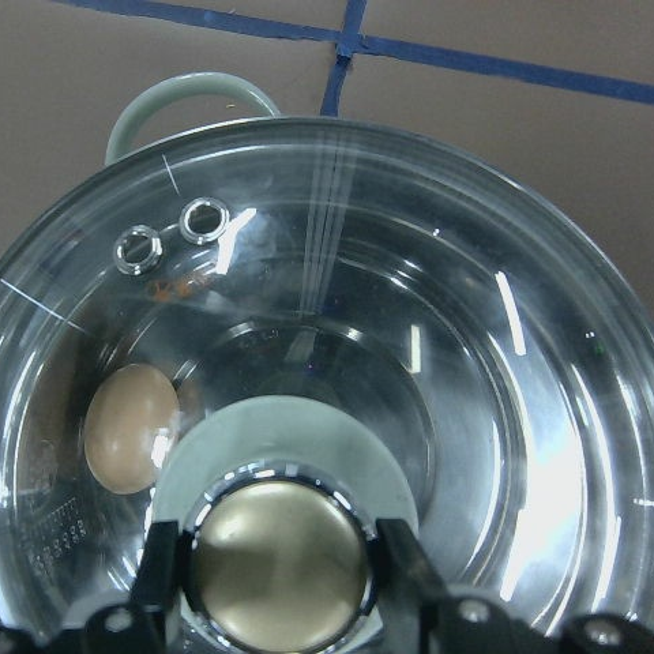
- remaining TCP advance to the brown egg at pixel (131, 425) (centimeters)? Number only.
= 10.7
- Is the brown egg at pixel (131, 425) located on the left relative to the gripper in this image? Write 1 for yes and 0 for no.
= 1
